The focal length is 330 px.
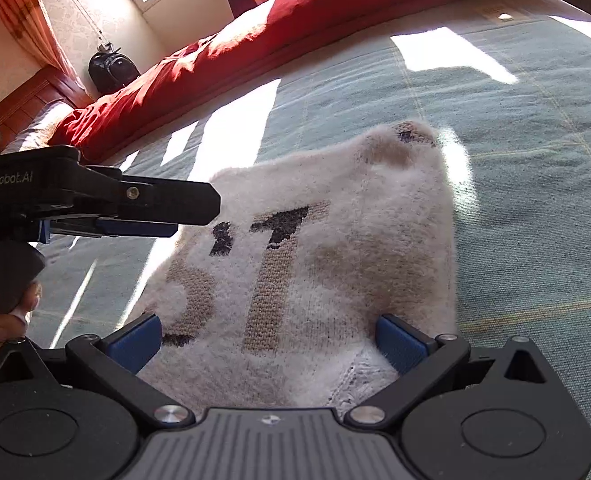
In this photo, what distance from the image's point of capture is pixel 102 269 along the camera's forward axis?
1.510 feet

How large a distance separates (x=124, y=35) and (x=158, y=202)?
2.632 meters

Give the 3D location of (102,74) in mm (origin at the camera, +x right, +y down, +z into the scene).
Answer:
(-1145, -1009, 1592)

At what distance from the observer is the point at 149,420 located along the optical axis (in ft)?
0.171

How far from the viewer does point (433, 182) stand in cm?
17.2

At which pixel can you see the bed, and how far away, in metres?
(550, 157), 0.218 metres

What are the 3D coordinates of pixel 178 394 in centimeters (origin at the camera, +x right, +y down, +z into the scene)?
(-6.0, 8.2, 15.5)

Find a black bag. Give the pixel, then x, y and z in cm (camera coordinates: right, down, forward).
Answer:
(111, 67), at (-109.1, -105.6, 160.0)

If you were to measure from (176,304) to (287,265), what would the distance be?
76 millimetres

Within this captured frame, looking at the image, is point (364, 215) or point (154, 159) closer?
point (364, 215)

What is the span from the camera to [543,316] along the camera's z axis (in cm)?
15.5

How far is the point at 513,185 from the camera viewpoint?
0.721 ft

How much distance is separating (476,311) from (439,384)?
0.137 metres

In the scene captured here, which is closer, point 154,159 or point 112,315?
point 112,315

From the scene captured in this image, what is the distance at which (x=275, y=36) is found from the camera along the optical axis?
693 millimetres

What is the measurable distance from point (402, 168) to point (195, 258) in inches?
5.82

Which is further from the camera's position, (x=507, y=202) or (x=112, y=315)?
(x=112, y=315)

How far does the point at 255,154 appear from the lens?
45.5 centimetres

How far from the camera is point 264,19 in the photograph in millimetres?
721
